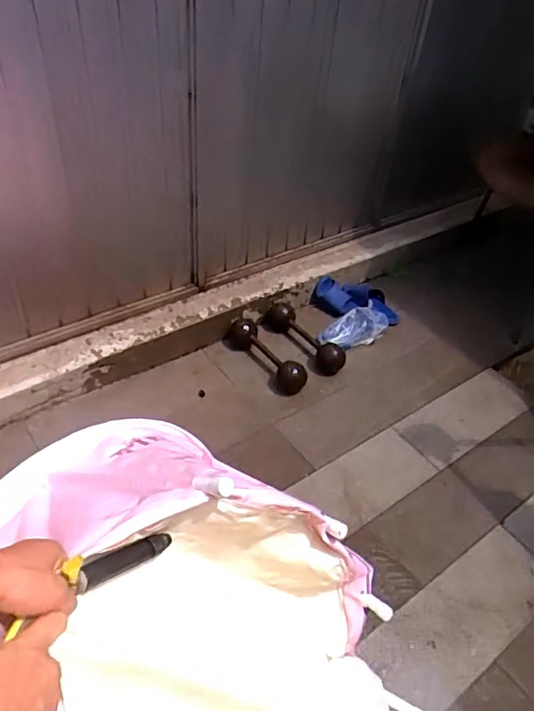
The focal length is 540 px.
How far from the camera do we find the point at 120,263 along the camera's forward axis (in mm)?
1517

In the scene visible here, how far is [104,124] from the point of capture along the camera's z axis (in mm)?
1197

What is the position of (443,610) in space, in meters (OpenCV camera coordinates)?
(0.403, 0.584, 1.233)

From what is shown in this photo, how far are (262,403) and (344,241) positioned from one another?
2.791 feet

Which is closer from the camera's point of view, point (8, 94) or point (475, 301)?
point (8, 94)

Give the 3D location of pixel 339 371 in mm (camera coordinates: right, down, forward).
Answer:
(243, 53, 1814)

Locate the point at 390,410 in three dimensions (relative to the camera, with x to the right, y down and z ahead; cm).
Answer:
(38.8, 17.4, 170.0)

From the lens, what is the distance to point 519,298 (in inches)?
81.29

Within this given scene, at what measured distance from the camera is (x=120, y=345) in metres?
1.659

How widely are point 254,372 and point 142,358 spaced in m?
0.367

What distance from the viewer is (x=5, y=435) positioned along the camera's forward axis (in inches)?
59.75

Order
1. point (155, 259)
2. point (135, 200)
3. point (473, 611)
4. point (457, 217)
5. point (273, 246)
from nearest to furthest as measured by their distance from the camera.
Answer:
1. point (473, 611)
2. point (135, 200)
3. point (155, 259)
4. point (273, 246)
5. point (457, 217)

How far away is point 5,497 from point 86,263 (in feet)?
2.332

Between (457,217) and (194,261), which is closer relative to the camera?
(194,261)

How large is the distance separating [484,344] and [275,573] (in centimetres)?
139.5

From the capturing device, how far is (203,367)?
176.4cm

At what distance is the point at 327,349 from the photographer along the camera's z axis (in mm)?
1854

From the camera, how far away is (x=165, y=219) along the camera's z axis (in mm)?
1432

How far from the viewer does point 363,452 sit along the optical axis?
1.554 meters

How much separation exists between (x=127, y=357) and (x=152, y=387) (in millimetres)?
121

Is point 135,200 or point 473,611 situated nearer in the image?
point 473,611

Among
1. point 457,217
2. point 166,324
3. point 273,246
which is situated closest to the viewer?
point 166,324

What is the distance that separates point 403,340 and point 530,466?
610mm
